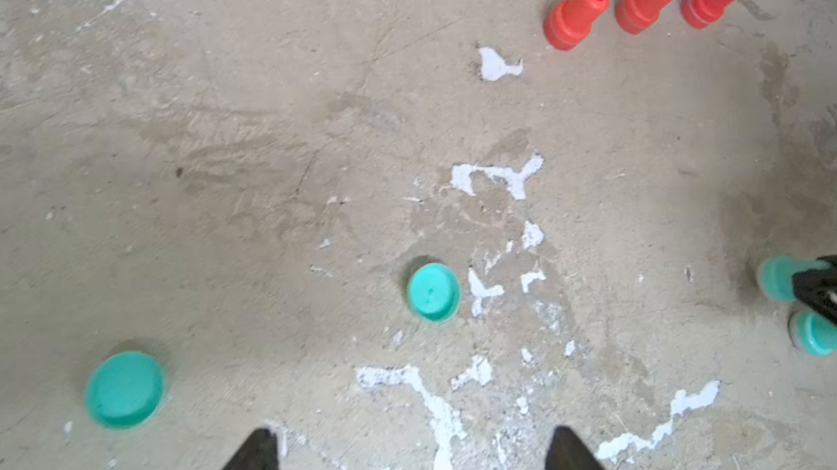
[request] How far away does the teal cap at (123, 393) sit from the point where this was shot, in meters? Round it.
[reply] ~0.18 m
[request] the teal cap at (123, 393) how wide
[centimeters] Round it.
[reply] ~3 cm
